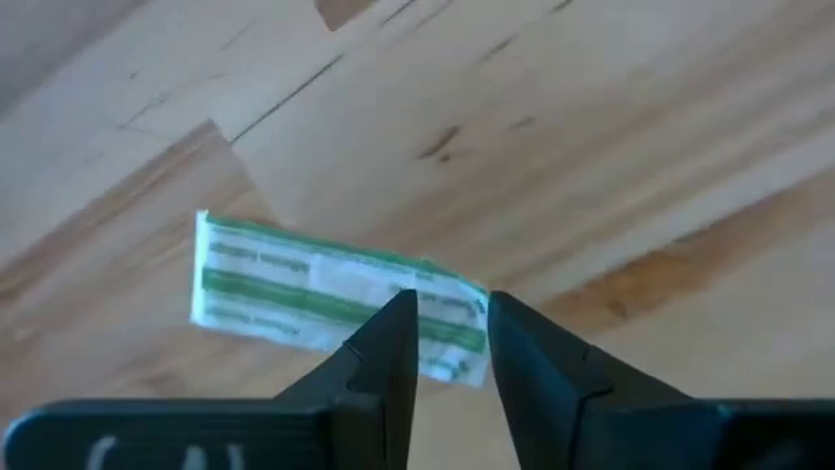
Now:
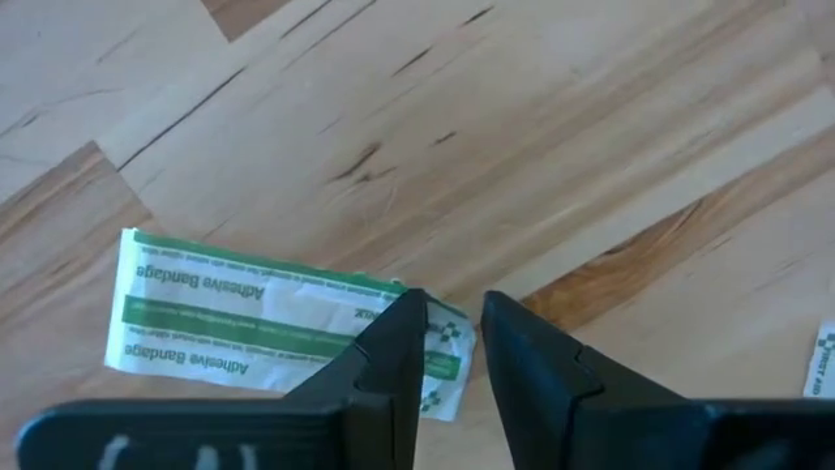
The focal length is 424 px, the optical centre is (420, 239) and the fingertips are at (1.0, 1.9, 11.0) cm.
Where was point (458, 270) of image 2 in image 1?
[526, 250]
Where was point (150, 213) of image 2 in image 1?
[254, 183]
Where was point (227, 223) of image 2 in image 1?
[318, 194]
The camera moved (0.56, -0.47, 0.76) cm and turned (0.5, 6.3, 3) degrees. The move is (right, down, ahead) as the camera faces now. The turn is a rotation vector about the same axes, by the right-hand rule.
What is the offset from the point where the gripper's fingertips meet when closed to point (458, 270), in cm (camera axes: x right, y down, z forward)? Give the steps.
Match in image 1: (526, 250)
Lens distortion: small
With the camera's turn undone = (526, 250) rotated by (-0.5, -6.3, -3) degrees = (478, 249)
Disparity in y = 249 - 270 = -21 px
Pixels from centre = 249 - 239 = 10 px
Depth = (focal length * move down - pixels from centre * move ahead) / disparity = (424 * (-0.47) - 10 * 0.76) / (-21) = (-199.28 - 7.6) / (-21) = -206.88 / (-21) = 9.9 cm
Right of the camera = (x - centre x) * depth / focal length = (458 - 420) * 9.9 / 424 = 0.9 cm
Down from the camera = (y - centre y) * depth / focal length = (270 - 239) * 9.9 / 424 = 0.7 cm
Offset = (right, down, depth) - fingertips = (0.9, 0.7, 9.9) - (1.0, 1.9, 11.0) = (-0.1, -1.2, -1.1) cm
Would the fingertips close on that exact spot? maybe
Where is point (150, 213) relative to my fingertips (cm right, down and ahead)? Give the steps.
Match in image 1: (254, 183)
Lens distortion: small
With the camera's turn undone = (254, 183) rotated by (-0.5, -6.3, -3) degrees = (195, 194)
Disparity in x = 195 - 150 = 45 px
Pixels from centre = 195 - 420 = -225 px
Depth = (focal length * move right - pixels from centre * move ahead) / disparity = (424 * 0.56 - (-225) * 0.76) / 45 = (237.44 - (-171)) / 45 = 408.44 / 45 = 9.1 cm
Right of the camera = (x - centre x) * depth / focal length = (150 - 420) * 9.1 / 424 = -5.8 cm
Down from the camera = (y - centre y) * depth / focal length = (213 - 239) * 9.1 / 424 = -0.6 cm
Offset = (right, down, depth) - fingertips = (-5.8, -0.6, 9.1) - (1.0, 1.9, 11.0) = (-6.8, -2.5, -1.9) cm
Would the fingertips close on that exact spot? no
